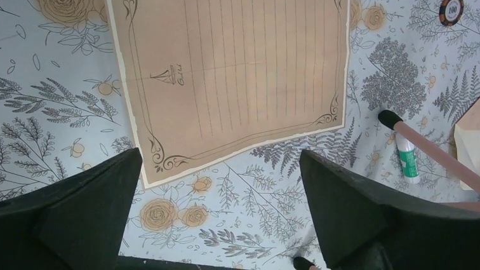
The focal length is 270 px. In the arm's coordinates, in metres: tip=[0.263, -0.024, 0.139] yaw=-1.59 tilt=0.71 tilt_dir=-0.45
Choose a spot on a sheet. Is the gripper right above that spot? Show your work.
Sheet: pixel (232, 37)
Where the gripper would land: (180, 114)
Offset right in the picture ~ 0.056 m
Offset up in the picture ~ 0.068 m
Picture right, in the arm's axes = (cos(yaw), sin(yaw)) = (cos(-1.59), sin(-1.59)) = (-0.019, -1.000)
Picture up, in the arm's axes = (-sin(yaw), cos(yaw)) = (1.000, -0.019)
Move = offset right * picture right + offset up * picture up = 0.056 * (-0.019, -1.000) + 0.068 * (1.000, -0.019) = (0.067, -0.057) m
Target = tip + move = (0.263, -0.024) + (0.067, -0.057) = (0.330, -0.081) m
Length of the move = sqrt(0.067**2 + (-0.057)**2) = 0.088 m
Lined up (within 0.02 m)? 0.088 >= 0.02, so no
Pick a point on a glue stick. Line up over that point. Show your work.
Glue stick: pixel (406, 146)
Where the gripper would land: (180, 114)
Offset right in the picture ~ 0.304 m
Offset up in the picture ~ -0.069 m
Picture right, in the arm's axes = (cos(yaw), sin(yaw)) = (cos(-1.59), sin(-1.59)) = (-0.019, -1.000)
Picture up, in the arm's axes = (-sin(yaw), cos(yaw)) = (1.000, -0.019)
Move = offset right * picture right + offset up * picture up = 0.304 * (-0.019, -1.000) + (-0.069) * (1.000, -0.019) = (-0.075, -0.303) m
Target = tip + move = (0.263, -0.024) + (-0.075, -0.303) = (0.188, -0.327) m
Length of the move = sqrt((-0.075)**2 + (-0.303)**2) = 0.312 m
Lined up before moving (within 0.02 m)? 0.312 >= 0.02, so no
